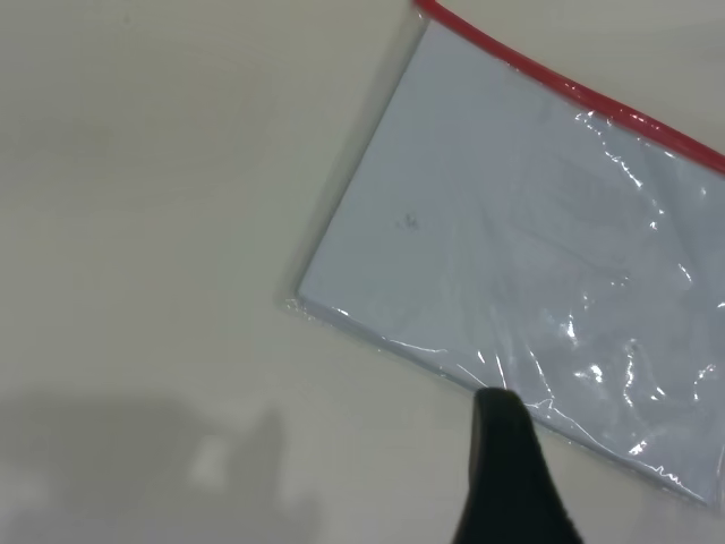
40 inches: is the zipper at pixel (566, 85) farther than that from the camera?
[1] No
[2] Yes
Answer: [1]
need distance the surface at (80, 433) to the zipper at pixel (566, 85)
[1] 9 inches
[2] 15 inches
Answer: [2]
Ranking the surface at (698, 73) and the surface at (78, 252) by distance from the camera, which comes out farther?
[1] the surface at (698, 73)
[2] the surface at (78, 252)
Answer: [1]
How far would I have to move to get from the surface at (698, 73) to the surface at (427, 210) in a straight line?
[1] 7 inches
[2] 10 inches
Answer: [2]
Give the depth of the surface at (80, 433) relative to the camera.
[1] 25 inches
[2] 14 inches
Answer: [2]
